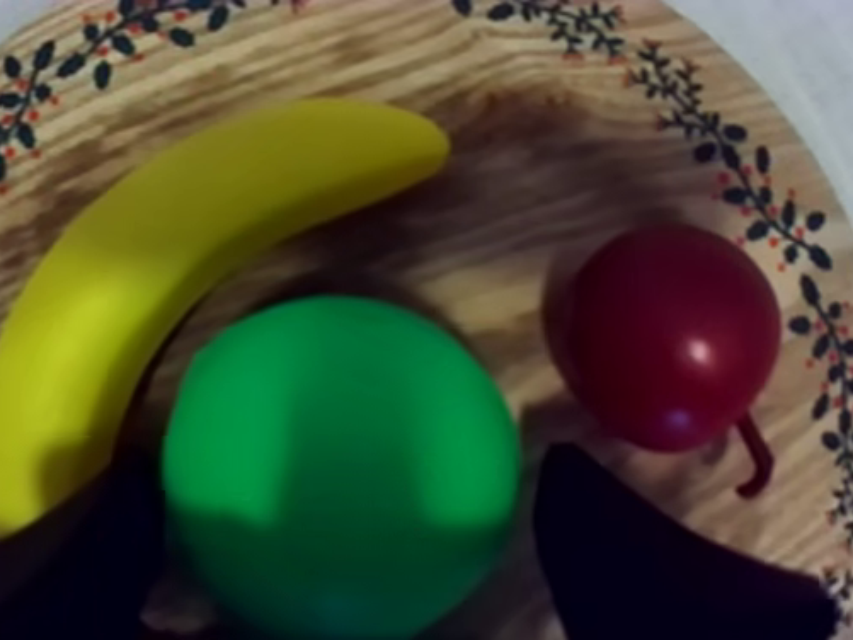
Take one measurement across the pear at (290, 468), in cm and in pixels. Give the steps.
Physical size ≈ 6.0 cm
Opposite edges: (162, 468), (518, 468)
Apparent size = 518 - 162 = 356 px
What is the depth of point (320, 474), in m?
0.10
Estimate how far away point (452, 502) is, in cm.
10.2
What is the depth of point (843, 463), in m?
0.14
